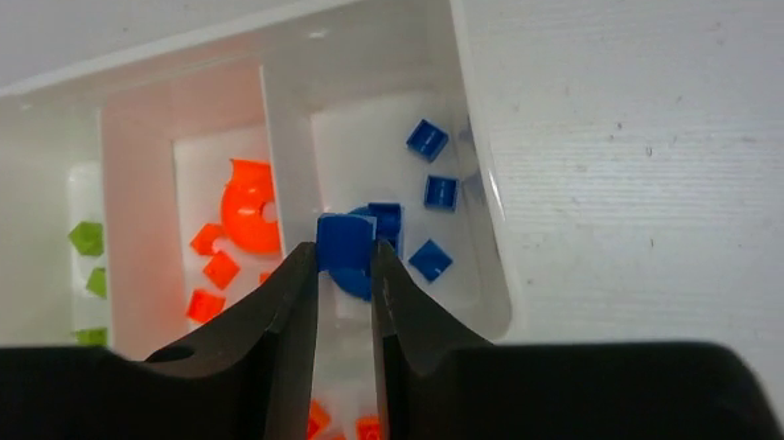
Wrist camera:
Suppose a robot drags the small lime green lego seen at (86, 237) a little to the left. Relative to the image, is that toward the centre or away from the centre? away from the centre
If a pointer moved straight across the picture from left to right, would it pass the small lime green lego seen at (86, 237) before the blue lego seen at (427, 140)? yes
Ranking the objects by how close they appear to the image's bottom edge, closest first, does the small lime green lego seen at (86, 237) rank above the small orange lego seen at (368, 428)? no
